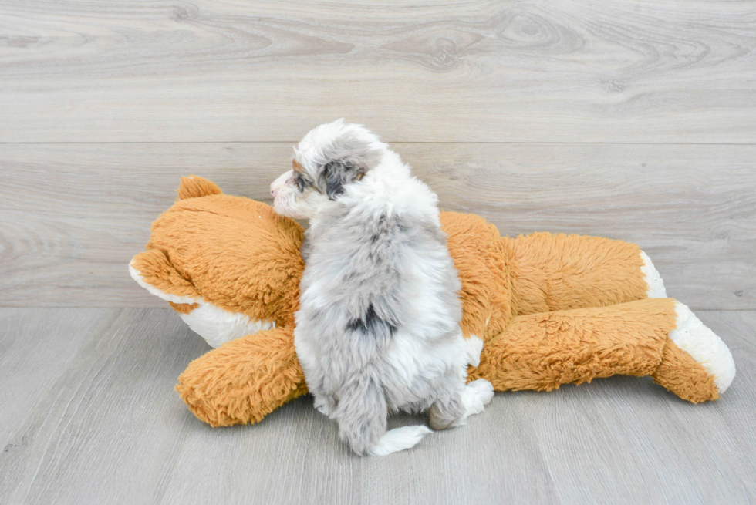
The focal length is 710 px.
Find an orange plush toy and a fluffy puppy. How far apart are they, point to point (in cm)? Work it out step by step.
Orange plush toy: at (500, 293), depth ~ 67.8 cm
Fluffy puppy: at (375, 293), depth ~ 59.2 cm
Gap in the image plane ~ 11.9 cm
Depth gap = 67.8 - 59.2 = 8.6 cm
Total distance = sqrt(gap in the image plane**2 + depth gap**2) = sqrt(11.9**2 + 8.6**2) = 14.7 cm
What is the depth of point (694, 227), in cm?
79.6
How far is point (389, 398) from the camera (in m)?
0.595
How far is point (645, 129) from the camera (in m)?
0.751
